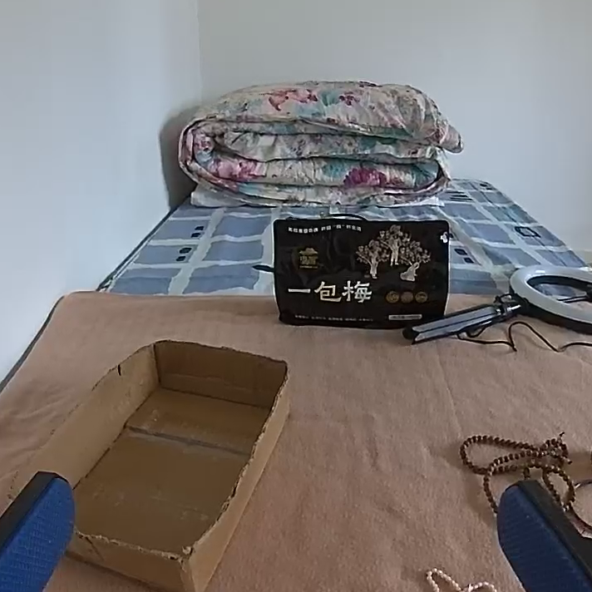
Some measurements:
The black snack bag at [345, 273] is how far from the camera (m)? 0.688 m
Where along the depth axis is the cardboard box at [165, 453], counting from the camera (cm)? 48.6 cm
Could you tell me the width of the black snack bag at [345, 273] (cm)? 14.8 cm
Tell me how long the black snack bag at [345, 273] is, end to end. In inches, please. 9.4 in
